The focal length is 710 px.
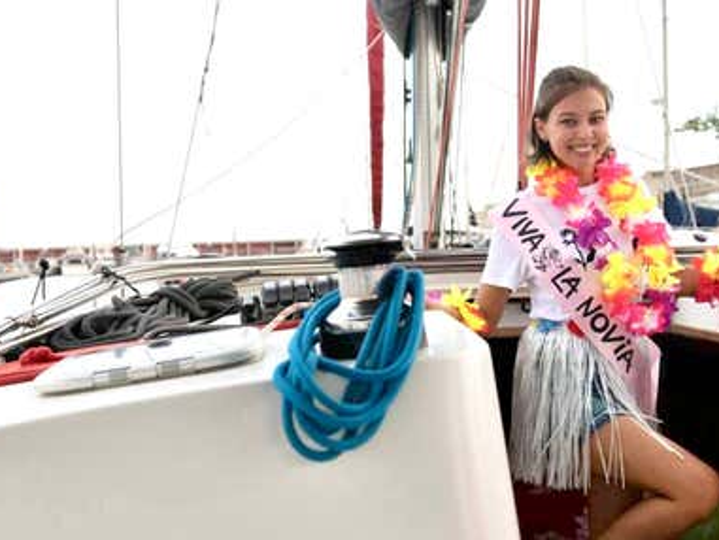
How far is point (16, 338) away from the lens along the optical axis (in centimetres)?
155

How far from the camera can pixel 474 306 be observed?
1.64 metres

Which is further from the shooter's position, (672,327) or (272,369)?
(672,327)

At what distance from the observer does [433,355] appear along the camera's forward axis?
0.75 meters

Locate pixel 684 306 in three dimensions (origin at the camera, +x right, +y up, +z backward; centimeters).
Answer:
(102, -12, -216)

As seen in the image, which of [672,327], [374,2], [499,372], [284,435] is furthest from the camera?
[374,2]

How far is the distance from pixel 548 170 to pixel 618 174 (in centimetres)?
17

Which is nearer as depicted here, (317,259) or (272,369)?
(272,369)

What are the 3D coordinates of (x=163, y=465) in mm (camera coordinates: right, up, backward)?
(-190, -191, -719)

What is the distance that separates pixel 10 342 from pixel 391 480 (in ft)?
3.52

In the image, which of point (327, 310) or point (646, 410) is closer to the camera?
point (327, 310)

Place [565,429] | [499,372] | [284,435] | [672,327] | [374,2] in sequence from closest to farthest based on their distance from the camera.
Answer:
[284,435] < [565,429] < [672,327] < [499,372] < [374,2]

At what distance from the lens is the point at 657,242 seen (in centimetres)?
169

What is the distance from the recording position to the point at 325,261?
9.34 feet

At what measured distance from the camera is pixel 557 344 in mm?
1587

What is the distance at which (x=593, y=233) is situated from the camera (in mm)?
1661

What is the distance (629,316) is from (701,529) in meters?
0.78

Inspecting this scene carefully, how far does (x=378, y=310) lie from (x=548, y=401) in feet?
2.95

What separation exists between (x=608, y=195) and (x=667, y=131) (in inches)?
150

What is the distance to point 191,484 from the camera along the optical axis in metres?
0.72

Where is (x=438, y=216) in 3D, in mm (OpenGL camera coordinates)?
(372, 251, -3313)

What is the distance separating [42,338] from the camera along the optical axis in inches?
62.0

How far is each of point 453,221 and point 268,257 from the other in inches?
69.7
